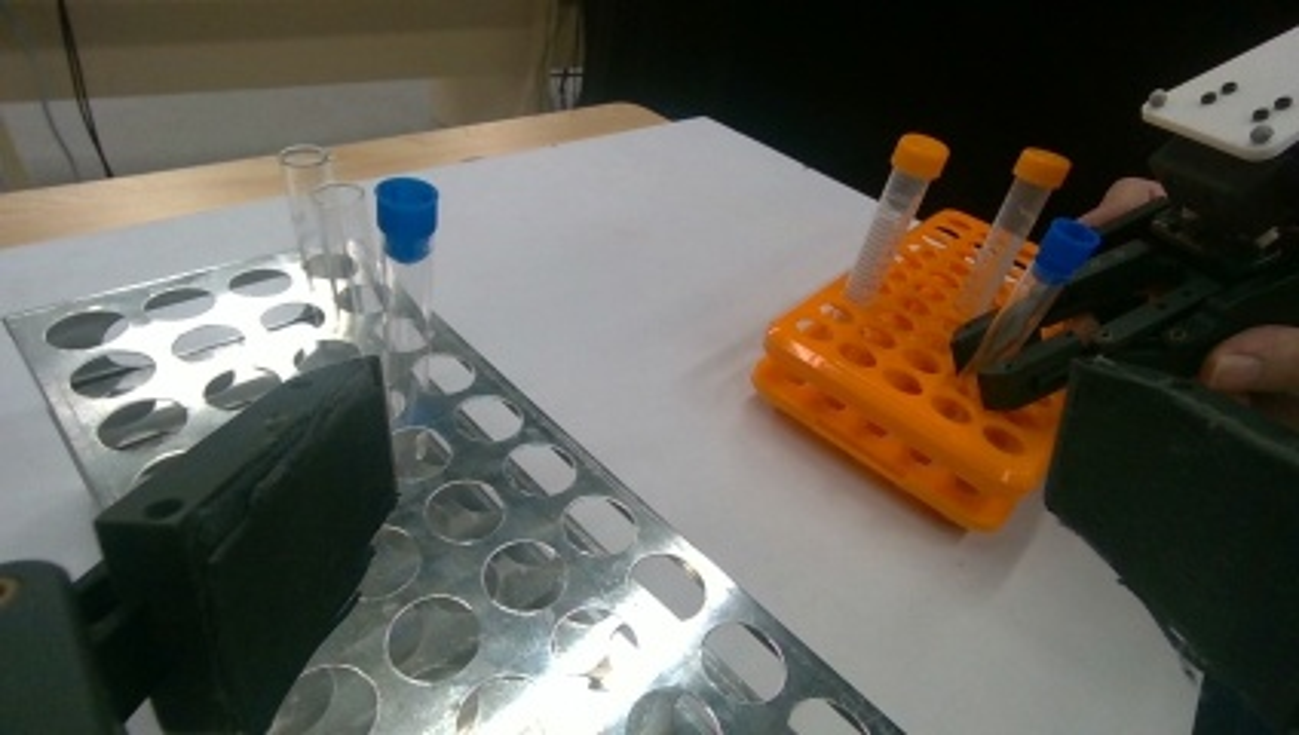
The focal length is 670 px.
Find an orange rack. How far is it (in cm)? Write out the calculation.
Pixel: (853, 375)
Endpoints: (870, 304), (1009, 517)
Apparent span = √((1009 − 870)² + (517 − 304)²) = 254 px
Actual span ≈ 11.5 cm
Depth = focal length × actual span / apparent span = 670 × 11.5 / 254 = 30.3 cm
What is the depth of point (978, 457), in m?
0.26
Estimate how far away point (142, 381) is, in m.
0.18
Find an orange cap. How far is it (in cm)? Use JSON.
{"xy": [923, 151], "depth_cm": 27.6}
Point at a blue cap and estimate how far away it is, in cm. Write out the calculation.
Pixel: (409, 194)
Endpoints: (407, 179), (407, 261)
Apparent span = 261 − 179 = 82 px
Actual span ≈ 2.2 cm
Depth = focal length × actual span / apparent span = 670 × 2.2 / 82 = 18.0 cm
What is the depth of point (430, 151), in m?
0.54
